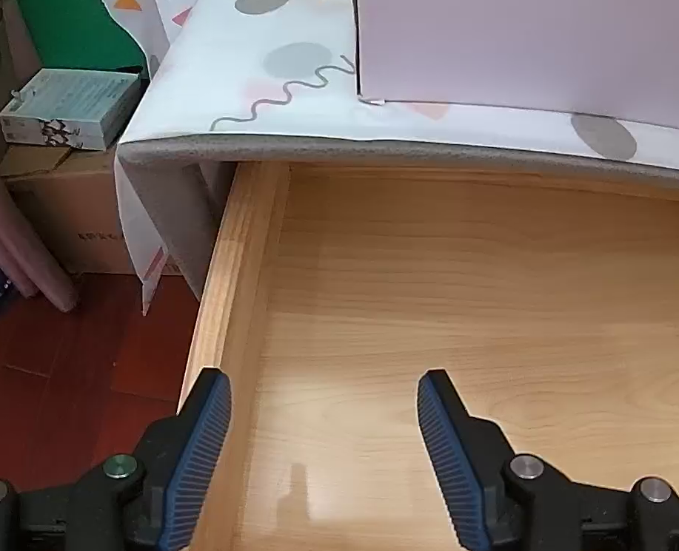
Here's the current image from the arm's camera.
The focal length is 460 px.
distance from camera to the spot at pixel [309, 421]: 24.8 cm
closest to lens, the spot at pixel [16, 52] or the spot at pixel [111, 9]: the spot at pixel [111, 9]
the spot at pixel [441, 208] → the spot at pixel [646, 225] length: 17.8 cm
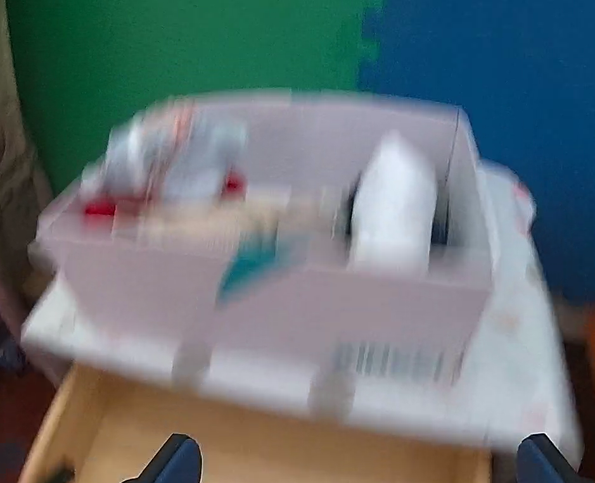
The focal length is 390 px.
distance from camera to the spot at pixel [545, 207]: 50.8 cm
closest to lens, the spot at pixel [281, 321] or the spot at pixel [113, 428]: the spot at pixel [281, 321]
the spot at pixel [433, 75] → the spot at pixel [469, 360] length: 37.7 cm
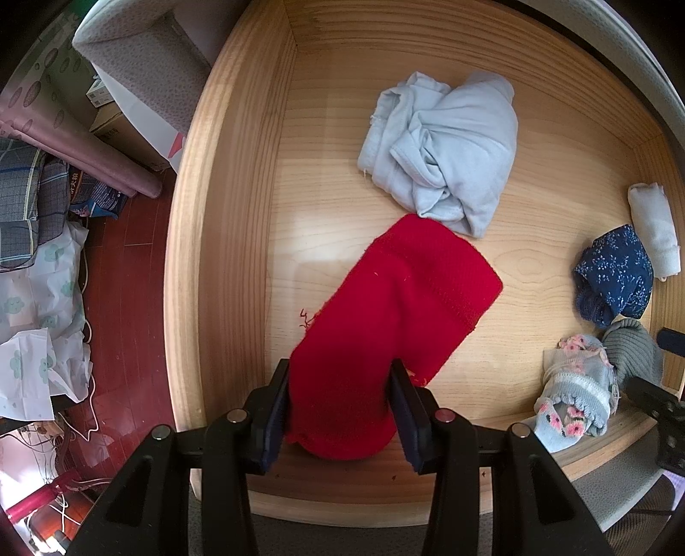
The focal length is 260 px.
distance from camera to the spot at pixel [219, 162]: 8.1 cm
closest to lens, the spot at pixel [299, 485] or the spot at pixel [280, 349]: the spot at pixel [299, 485]
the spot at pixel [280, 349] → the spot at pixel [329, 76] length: 19.3 cm
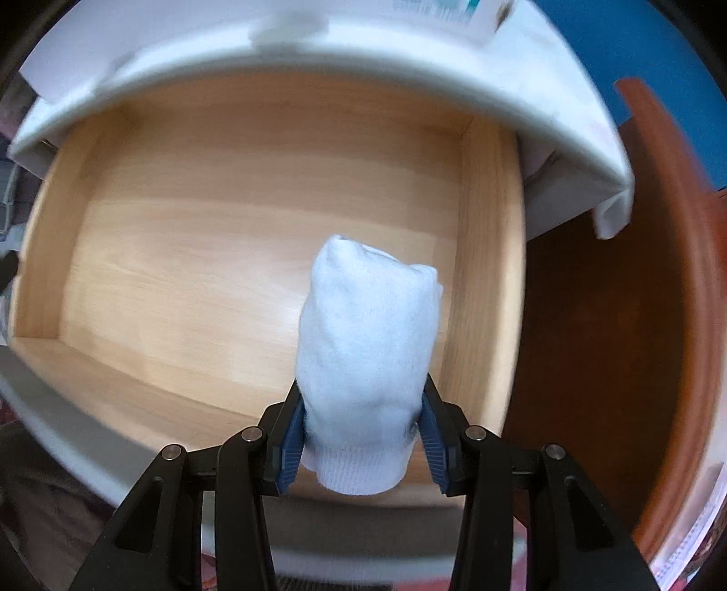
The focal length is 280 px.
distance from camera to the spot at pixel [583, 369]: 18.6 cm
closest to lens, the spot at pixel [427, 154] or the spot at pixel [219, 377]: the spot at pixel [219, 377]
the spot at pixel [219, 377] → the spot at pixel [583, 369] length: 30.8 cm
